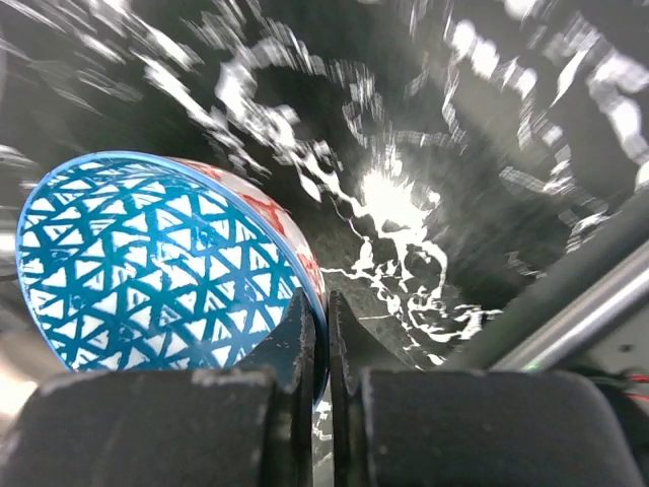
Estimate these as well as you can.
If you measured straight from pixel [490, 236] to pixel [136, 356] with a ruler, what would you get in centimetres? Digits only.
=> 20.0
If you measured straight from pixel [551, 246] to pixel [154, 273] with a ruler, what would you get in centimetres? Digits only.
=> 22.2
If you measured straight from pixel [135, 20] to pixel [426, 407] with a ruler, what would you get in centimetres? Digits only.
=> 24.6
